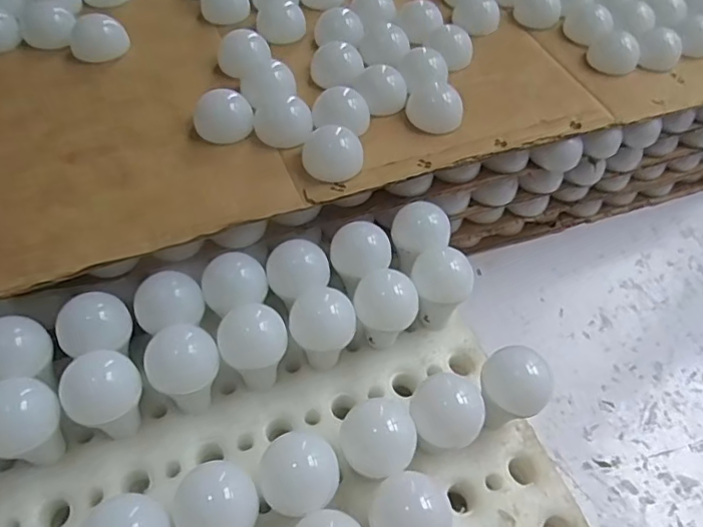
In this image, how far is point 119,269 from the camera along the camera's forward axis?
1.917 feet

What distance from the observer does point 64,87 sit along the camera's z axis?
2.193 feet

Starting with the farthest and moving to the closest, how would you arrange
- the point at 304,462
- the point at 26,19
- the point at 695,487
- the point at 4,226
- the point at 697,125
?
the point at 697,125, the point at 26,19, the point at 695,487, the point at 4,226, the point at 304,462

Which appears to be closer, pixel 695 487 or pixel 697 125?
pixel 695 487

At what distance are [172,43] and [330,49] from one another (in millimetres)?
210

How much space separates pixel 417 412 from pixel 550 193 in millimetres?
416

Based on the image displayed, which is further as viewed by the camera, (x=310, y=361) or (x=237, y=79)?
(x=237, y=79)

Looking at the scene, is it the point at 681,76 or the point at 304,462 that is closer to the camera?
the point at 304,462

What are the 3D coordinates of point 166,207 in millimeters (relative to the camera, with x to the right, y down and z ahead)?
(-185, -56, 564)

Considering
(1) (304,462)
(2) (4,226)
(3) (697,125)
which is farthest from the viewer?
(3) (697,125)

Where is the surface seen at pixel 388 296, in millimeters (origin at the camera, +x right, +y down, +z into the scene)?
(37, 33, 565)

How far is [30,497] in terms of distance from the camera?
1.665 ft

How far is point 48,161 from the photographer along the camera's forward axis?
0.599 metres

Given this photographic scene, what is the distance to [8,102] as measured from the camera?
0.644 m

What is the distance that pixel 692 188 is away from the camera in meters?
0.915

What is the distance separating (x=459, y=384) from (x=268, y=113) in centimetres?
36.3

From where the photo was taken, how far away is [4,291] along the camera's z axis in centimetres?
50.6

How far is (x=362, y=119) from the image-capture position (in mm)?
644

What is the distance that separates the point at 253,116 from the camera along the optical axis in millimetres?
639

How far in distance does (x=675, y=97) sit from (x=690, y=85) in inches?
1.62

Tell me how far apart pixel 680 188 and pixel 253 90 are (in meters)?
0.699

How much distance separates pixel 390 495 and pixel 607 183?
57.4 centimetres

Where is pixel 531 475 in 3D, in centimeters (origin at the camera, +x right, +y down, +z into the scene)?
(17.7, 20.9, 55.4)
